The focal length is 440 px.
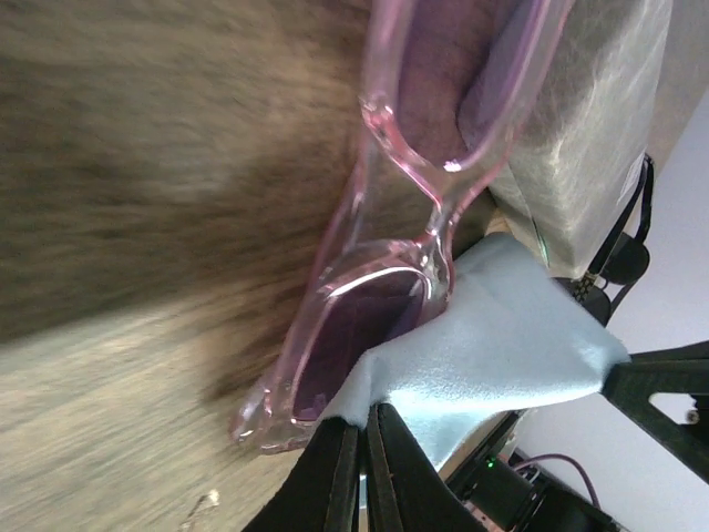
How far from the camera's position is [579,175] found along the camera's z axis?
140 millimetres

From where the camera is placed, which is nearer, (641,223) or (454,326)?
(454,326)

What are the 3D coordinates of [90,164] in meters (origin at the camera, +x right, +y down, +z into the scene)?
(-0.041, -0.016, 0.066)

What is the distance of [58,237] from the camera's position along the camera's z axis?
0.222 feet

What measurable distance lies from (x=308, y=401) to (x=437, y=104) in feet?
0.309

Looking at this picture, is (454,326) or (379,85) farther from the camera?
(454,326)

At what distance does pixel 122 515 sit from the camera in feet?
0.359

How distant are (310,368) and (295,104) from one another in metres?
0.070

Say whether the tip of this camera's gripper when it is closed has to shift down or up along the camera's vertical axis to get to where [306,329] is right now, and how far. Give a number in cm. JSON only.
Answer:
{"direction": "up", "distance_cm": 1.9}

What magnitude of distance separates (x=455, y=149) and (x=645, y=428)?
133 millimetres

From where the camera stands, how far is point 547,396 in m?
0.154

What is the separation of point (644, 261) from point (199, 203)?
35.2 cm

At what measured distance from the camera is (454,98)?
0.130 m

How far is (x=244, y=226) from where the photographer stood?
94mm

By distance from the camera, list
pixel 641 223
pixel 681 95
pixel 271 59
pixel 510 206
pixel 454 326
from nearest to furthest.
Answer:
1. pixel 271 59
2. pixel 454 326
3. pixel 510 206
4. pixel 641 223
5. pixel 681 95

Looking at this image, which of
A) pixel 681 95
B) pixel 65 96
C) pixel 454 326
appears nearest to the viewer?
pixel 65 96

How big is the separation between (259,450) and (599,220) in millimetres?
180

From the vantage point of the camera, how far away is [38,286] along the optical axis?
69 mm

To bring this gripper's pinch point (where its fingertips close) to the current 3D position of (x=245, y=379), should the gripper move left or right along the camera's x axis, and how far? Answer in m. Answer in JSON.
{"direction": "left", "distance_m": 0.032}

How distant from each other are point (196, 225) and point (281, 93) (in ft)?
0.102

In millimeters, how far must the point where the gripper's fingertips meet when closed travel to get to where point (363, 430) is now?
15

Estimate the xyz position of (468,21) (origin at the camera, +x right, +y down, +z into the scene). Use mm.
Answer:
(30, -67, 117)

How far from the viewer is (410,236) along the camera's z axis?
15.1 cm

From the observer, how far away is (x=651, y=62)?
0.461 feet

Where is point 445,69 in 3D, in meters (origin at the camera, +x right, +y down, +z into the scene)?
(0.024, -0.056, 0.120)

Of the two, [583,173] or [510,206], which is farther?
[510,206]

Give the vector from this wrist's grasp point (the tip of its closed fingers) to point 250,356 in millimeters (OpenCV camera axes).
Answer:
(-30, -11, 22)
